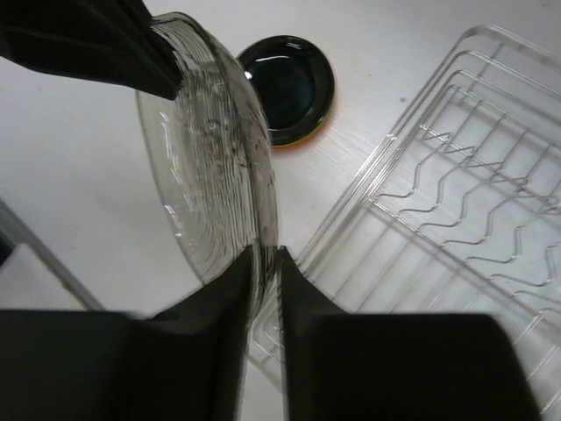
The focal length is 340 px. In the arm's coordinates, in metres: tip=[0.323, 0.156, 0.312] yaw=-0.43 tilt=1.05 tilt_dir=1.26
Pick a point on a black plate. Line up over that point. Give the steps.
Black plate: at (289, 72)
Where the gripper would land: (266, 253)
Gap right in the image ≈ -0.040 m, after correcting for the viewing angle (in raw pixels, the point is right of the landing spot)
Gap up in the image ≈ 0.255 m
Image right, in the arm's axes = (cos(yaw), sin(yaw)) = (cos(-0.43), sin(-0.43)) = (0.909, -0.417)
Image up, in the arm's axes = (-sin(yaw), cos(yaw)) = (0.417, 0.909)
Move = gap right × image right + gap up × image up = -0.040 × (0.909, -0.417) + 0.255 × (0.417, 0.909) = (0.070, 0.248) m
Target = tip + move = (0.323, 0.156) + (0.070, 0.248) = (0.393, 0.404) m
Length of the move = √(0.070² + 0.248²) = 0.258 m
Lined up before moving (within 0.02 m)? 0.258 ≥ 0.02, so no
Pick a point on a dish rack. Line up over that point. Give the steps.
Dish rack: at (444, 224)
Where the gripper would land: (266, 253)
Gap right in the image ≈ 0.147 m
Gap up in the image ≈ 0.048 m
Image right, in the arm's axes = (cos(yaw), sin(yaw)) = (cos(-0.43), sin(-0.43)) = (0.909, -0.417)
Image up, in the arm's axes = (-sin(yaw), cos(yaw)) = (0.417, 0.909)
Move = gap right × image right + gap up × image up = 0.147 × (0.909, -0.417) + 0.048 × (0.417, 0.909) = (0.154, -0.018) m
Target = tip + move = (0.323, 0.156) + (0.154, -0.018) = (0.477, 0.138) m
Length of the move = √(0.154² + (-0.018)²) = 0.155 m
Lined up before moving (within 0.02 m)? 0.155 ≥ 0.02, so no
